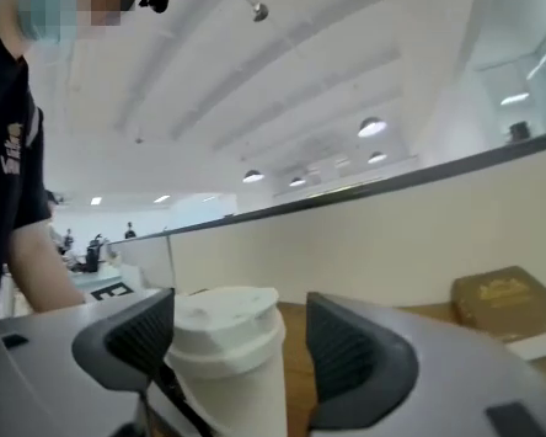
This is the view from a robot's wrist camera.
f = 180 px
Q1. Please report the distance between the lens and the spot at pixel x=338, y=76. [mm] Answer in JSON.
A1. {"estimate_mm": 3122}

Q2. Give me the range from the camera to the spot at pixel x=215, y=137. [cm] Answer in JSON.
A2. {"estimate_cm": 452.2}

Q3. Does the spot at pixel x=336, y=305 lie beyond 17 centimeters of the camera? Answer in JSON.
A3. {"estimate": false}

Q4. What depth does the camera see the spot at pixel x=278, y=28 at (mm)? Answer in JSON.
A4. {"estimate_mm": 2054}

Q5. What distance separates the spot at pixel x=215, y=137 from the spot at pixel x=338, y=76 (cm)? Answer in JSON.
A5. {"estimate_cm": 330.7}

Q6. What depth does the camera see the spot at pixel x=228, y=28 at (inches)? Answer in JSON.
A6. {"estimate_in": 72.3}

